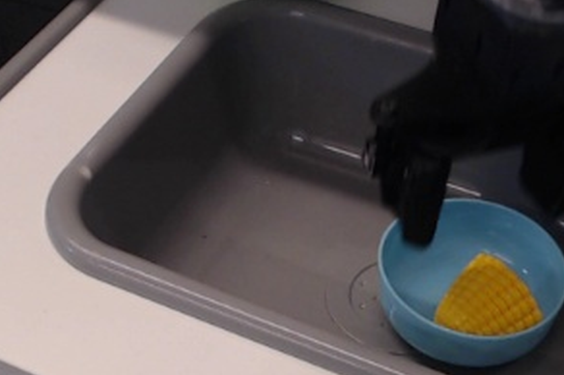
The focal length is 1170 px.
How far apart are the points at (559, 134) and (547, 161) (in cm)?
2.0
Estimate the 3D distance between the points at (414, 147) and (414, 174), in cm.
0.9
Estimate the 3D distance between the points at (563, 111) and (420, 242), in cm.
6.9
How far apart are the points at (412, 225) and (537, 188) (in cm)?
6.4
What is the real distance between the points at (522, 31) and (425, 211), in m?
0.08
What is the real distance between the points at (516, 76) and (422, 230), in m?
0.07
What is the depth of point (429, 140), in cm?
39.8
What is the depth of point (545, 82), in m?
0.39
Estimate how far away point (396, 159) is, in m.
0.40
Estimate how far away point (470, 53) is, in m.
0.39
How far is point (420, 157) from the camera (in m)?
0.40
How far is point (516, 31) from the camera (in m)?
0.36
